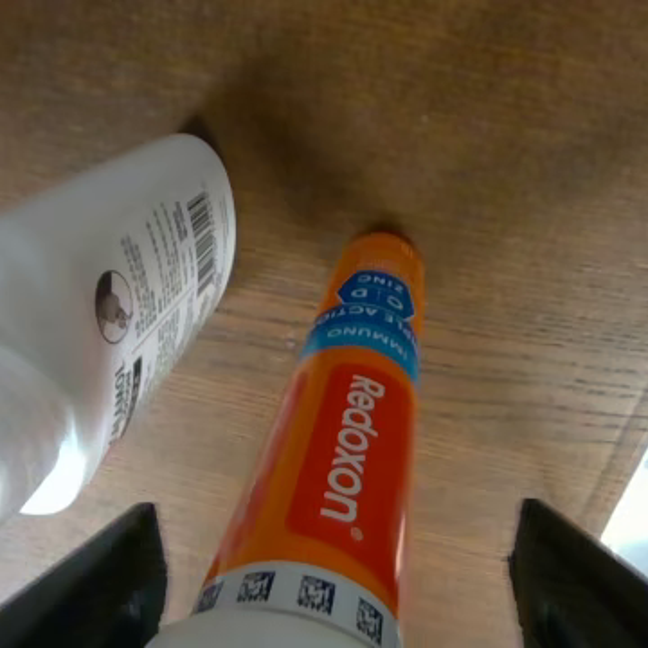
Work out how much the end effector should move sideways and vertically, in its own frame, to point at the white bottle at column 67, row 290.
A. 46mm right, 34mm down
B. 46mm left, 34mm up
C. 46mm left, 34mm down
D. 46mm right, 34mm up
B. 46mm left, 34mm up
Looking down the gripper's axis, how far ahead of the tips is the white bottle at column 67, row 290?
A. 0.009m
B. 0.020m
B. 0.020m
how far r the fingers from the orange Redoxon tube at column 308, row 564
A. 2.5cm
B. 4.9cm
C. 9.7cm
A. 2.5cm
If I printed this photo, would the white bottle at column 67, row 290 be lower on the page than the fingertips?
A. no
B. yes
A. no
